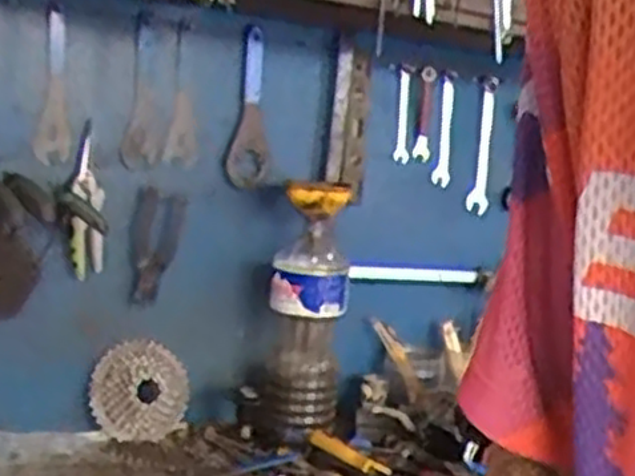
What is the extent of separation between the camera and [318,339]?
124.1 centimetres

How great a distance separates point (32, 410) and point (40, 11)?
0.492 metres

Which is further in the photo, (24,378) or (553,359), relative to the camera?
(24,378)

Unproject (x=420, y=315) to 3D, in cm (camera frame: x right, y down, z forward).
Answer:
(16.2, 12.3, 144.4)

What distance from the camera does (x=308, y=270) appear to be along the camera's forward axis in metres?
1.255

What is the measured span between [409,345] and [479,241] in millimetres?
217

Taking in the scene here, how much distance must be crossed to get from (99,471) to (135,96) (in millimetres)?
475

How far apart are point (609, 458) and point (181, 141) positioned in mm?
999

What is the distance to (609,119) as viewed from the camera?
29.2 centimetres

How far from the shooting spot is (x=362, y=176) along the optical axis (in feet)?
4.486

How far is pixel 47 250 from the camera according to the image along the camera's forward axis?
1106 millimetres

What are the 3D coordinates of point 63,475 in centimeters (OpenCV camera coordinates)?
(-29.3, 27.4, 105.7)

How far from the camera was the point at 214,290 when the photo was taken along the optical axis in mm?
1275

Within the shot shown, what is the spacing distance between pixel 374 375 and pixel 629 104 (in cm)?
113.7

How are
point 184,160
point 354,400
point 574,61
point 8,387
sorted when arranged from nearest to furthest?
point 574,61, point 8,387, point 184,160, point 354,400

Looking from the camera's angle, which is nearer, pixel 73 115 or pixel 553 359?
pixel 553 359

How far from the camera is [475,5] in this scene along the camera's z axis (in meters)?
1.158

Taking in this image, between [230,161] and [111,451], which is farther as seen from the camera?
[230,161]

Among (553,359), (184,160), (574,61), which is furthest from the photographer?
(184,160)

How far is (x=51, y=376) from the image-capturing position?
3.769ft

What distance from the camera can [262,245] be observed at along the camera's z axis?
133.4cm

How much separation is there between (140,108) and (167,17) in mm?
123

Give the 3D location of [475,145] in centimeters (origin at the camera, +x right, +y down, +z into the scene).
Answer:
(25.8, -15.1, 148.5)
